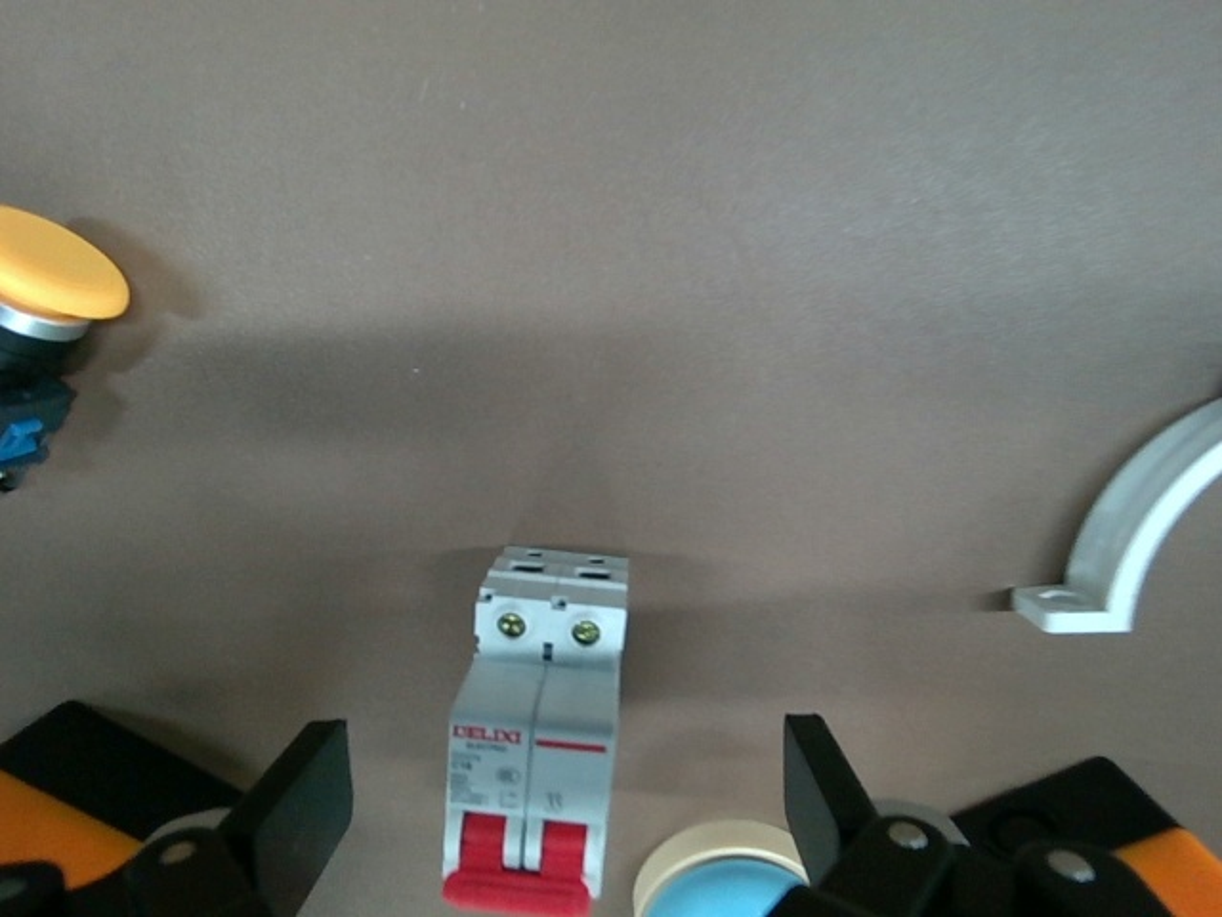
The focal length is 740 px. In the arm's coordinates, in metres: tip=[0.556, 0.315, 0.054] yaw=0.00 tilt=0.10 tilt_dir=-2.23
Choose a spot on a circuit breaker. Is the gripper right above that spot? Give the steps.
Circuit breaker: at (539, 736)
Going straight down, the gripper lands at: (567, 730)
Gap right in the image ≈ -0.006 m
Gap up in the image ≈ 0.001 m
Image right, in the arm's axes = (cos(yaw), sin(yaw)) = (cos(0.00), sin(0.00)) = (1.000, 0.000)
Image up, in the arm's axes = (-sin(yaw), cos(yaw)) = (0.000, 1.000)
Move = gap right × image right + gap up × image up = -0.006 × (1.000, 0.000) + 0.001 × (0.000, 1.000) = (-0.006, 0.001) m
Target = tip + move = (0.556, 0.315) + (-0.006, 0.001) = (0.550, 0.316) m
Distance to move = √((-0.006)² + 0.001²) = 0.006 m
Lined up (within 0.02 m)? 0.006 < 0.02, so yes
